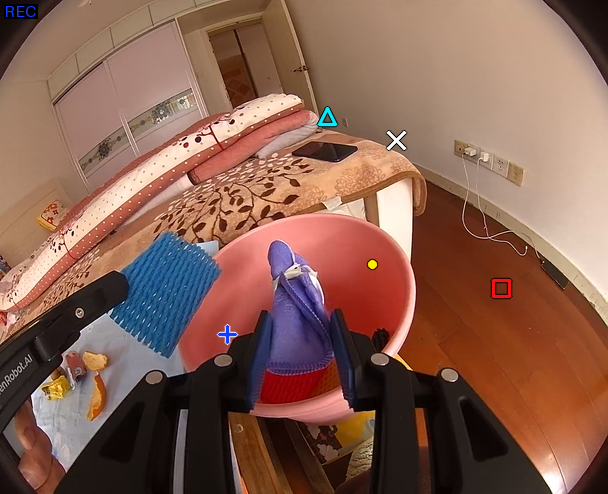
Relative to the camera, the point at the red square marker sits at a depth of 61.2 centimetres.
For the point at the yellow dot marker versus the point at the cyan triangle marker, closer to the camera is the point at the yellow dot marker.
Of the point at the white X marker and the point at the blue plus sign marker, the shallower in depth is the point at the blue plus sign marker.
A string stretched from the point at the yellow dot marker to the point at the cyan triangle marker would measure 241.9 centimetres.
